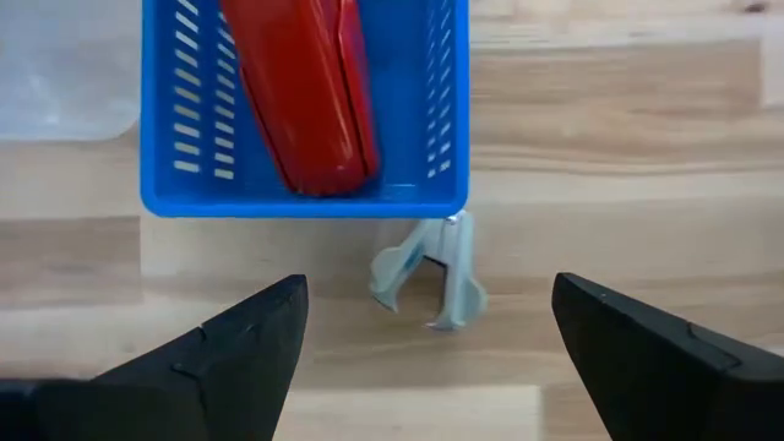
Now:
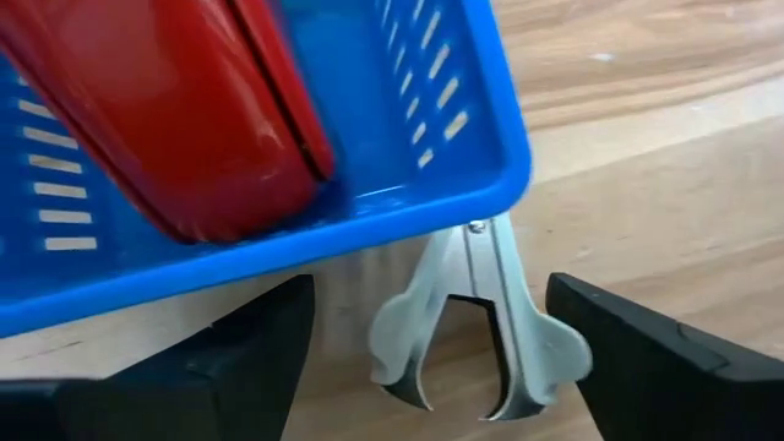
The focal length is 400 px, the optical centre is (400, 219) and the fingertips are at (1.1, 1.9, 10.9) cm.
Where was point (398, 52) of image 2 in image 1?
[429, 109]
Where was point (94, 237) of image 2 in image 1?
[233, 172]
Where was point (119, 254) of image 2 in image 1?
[241, 184]
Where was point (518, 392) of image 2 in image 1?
[447, 316]
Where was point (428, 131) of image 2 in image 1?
[435, 160]
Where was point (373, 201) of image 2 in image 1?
[394, 191]
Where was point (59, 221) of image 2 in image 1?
[221, 160]
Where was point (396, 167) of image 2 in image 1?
[414, 173]
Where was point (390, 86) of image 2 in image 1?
[422, 125]
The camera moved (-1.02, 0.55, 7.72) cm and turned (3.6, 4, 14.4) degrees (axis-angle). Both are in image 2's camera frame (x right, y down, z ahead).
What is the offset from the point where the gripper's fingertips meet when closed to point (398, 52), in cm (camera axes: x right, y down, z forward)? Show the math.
Match in image 1: (429, 109)
Lens distortion: small
With the camera's turn undone = (429, 109) rotated by (-3.6, -4, -14.4) degrees = (376, 135)
Shift in y = 135 - 52 = 83 px
Pixels from centre = 135 - 219 = -84 px
Depth = (focal length * move down - pixels from centre * move ahead) / shift = (400 * 0.55 - (-84) * 7.72) / 83 = (220 - (-648.48)) / 83 = 868.48 / 83 = 10.5 cm
Right of the camera = (x - centre x) * depth / focal length = (398 - 400) * 10.5 / 400 = -0.1 cm
Down from the camera = (y - centre y) * depth / focal length = (52 - 219) * 10.5 / 400 = -4.4 cm
From the fingertips = (right, down, depth) - fingertips = (-0.1, -4.4, 10.5) - (1.1, 1.9, 10.9) = (-1.2, -6.3, -0.4) cm
If I closed now, would that point be between the fingertips? no
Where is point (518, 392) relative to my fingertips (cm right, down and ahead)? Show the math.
Match in image 1: (447, 316)
Lens distortion: small
With the camera's turn undone = (447, 316) rotated by (-3.6, -4, -14.4) degrees = (446, 330)
Shift in x = 446 - 518 = -72 px
Pixels from centre = 446 - 400 = 46 px
Depth = (focal length * move right - pixels from centre * move ahead) / shift = (400 * (-1.02) - 46 * 7.72) / (-72) = (-408 - 355.12) / (-72) = -763.12 / (-72) = 10.6 cm
Right of the camera = (x - centre x) * depth / focal length = (518 - 400) * 10.6 / 400 = 3.1 cm
Down from the camera = (y - centre y) * depth / focal length = (392 - 219) * 10.6 / 400 = 4.6 cm
From the fingertips = (right, down, depth) - fingertips = (3.1, 4.6, 10.6) - (1.1, 1.9, 10.9) = (2.0, 2.7, -0.3) cm
If I closed now, would that point be between the fingertips? no
